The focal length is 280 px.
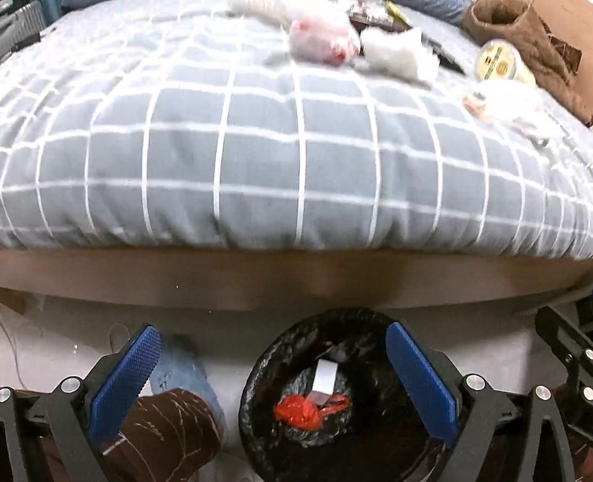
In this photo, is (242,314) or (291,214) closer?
(291,214)

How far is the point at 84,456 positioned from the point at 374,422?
53.2 cm

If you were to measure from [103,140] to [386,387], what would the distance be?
49.6cm

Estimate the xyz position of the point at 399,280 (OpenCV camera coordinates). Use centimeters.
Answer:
(11.3, 4.2, 29.4)

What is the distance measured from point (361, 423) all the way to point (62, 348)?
0.74m

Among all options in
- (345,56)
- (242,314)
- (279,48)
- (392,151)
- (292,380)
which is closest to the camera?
(392,151)

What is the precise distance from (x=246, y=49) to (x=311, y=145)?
0.14 m

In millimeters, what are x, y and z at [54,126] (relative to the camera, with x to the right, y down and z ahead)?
(-180, -90, 141)

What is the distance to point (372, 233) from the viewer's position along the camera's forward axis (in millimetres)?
180

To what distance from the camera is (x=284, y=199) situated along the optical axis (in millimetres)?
162

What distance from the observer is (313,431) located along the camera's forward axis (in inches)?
19.06

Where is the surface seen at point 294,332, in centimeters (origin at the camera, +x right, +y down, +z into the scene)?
(-0.1, 11.8, 35.2)

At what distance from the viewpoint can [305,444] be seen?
465 mm

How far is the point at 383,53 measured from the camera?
0.623ft

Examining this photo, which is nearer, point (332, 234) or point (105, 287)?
point (332, 234)

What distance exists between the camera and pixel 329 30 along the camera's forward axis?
0.593 ft

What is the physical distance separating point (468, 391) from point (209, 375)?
56.7 centimetres

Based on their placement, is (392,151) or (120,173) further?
(392,151)

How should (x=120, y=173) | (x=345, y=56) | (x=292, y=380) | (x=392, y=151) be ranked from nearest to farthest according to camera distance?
(x=120, y=173)
(x=392, y=151)
(x=345, y=56)
(x=292, y=380)

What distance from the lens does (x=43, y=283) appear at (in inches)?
11.12

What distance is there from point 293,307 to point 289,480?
233 mm

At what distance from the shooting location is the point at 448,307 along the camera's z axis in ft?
2.18

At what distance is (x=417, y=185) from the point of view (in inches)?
6.77
